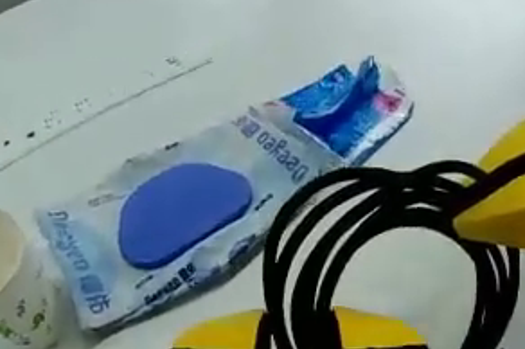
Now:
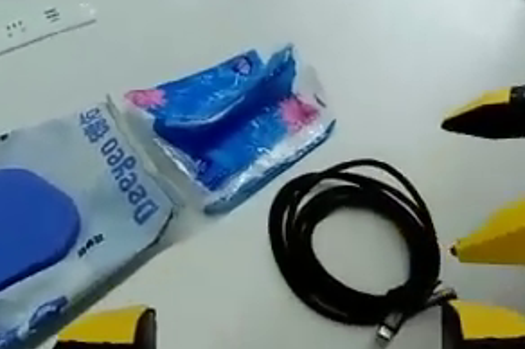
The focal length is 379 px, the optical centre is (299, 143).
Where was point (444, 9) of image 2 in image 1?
[481, 8]
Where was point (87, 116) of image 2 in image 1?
[238, 121]
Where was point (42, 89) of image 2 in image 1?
[187, 112]
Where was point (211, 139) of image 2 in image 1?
[330, 127]
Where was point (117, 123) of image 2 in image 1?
[264, 122]
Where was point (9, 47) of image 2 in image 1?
[144, 88]
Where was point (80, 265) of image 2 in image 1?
[259, 215]
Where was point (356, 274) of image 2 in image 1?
hidden
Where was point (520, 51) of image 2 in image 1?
out of view
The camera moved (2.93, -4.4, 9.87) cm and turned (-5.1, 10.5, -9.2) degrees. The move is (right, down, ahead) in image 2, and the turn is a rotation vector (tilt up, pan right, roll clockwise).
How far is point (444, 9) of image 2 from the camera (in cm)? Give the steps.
Same point in image 1: (481, 8)
Lens distortion: too large to triangulate
Estimated depth ≈ 59.6 cm
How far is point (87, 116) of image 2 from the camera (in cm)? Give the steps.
Same point in image 1: (238, 121)
Lens distortion: too large to triangulate
Estimated depth ≈ 21.5 cm
